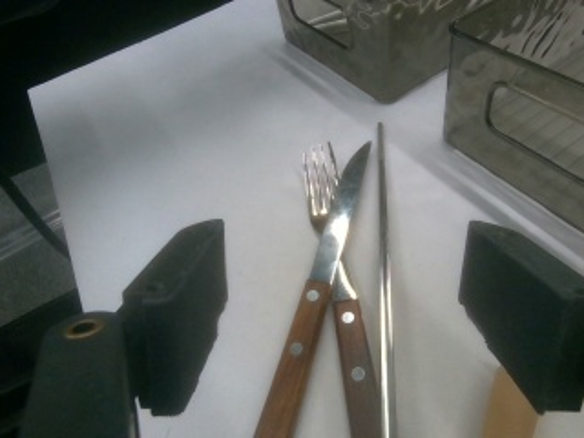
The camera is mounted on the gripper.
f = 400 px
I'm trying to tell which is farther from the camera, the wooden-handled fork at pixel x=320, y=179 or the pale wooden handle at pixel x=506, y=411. Probably the wooden-handled fork.
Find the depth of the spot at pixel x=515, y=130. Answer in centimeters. Roughly 24.5 centimeters.
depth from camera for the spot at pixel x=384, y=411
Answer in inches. I'd estimate 6.5 inches.
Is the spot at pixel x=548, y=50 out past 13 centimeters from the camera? yep
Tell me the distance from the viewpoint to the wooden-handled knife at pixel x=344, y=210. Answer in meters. 0.230 meters or so.
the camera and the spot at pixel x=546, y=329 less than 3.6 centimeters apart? nope
